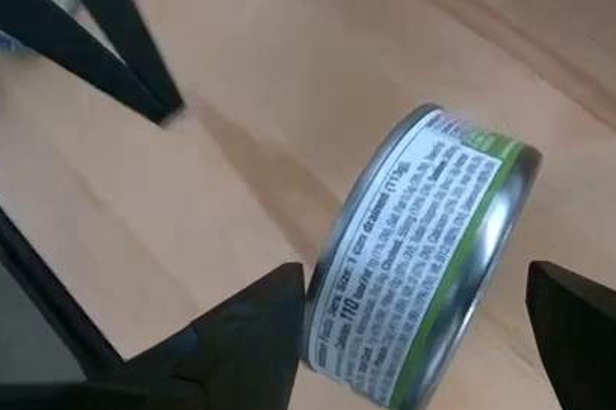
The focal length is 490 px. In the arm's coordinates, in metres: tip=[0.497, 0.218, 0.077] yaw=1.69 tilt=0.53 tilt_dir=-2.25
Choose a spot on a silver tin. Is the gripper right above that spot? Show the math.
Silver tin: pixel (449, 323)
Spot straight below the gripper: (422, 282)
Error right in the image ≈ 0.007 m
Error up in the image ≈ -0.008 m
Image right, in the arm's axes = (cos(yaw), sin(yaw)) = (cos(1.69), sin(1.69)) = (-0.119, 0.993)
Image up, in the arm's axes = (-sin(yaw), cos(yaw)) = (-0.993, -0.119)
Move = error right · image right + error up · image up = 0.007 · (-0.119, 0.993) + (-0.008) · (-0.993, -0.119) = (0.007, 0.008) m
Target = tip + move = (0.497, 0.218) + (0.007, 0.008) = (0.504, 0.226) m
Distance to move = √(0.007² + 0.008²) = 0.011 m
Lined up (within 0.02 m)? 0.011 < 0.02, so yes
